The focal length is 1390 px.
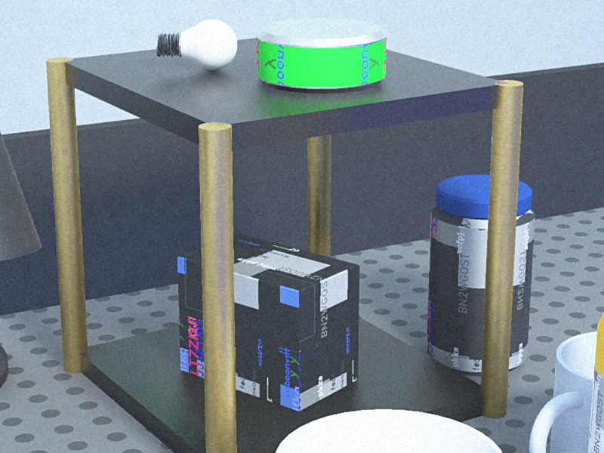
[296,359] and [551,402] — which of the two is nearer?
[551,402]

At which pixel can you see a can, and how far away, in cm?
(321,55), 87.3 cm

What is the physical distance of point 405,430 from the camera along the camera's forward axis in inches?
35.08

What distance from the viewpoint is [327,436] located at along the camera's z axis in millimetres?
881

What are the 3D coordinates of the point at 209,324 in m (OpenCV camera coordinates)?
(-0.055, 0.058, 0.833)

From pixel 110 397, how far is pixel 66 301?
0.08 metres

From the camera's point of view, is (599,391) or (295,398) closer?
(599,391)

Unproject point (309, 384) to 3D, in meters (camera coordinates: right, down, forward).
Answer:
(0.005, 0.109, 0.957)

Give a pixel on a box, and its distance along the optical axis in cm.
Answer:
(279, 321), 94.4 cm

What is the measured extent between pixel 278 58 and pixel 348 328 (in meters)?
0.21

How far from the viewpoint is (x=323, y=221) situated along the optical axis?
113.9 centimetres

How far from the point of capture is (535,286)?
1231 mm

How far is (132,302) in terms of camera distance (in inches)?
46.98

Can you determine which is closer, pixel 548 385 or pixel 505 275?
pixel 505 275

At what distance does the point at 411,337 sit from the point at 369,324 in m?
0.04

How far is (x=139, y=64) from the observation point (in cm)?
97.2

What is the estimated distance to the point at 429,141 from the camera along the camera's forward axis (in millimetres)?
1524

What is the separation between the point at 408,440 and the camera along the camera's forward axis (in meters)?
0.89

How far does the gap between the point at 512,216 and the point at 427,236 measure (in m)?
0.62
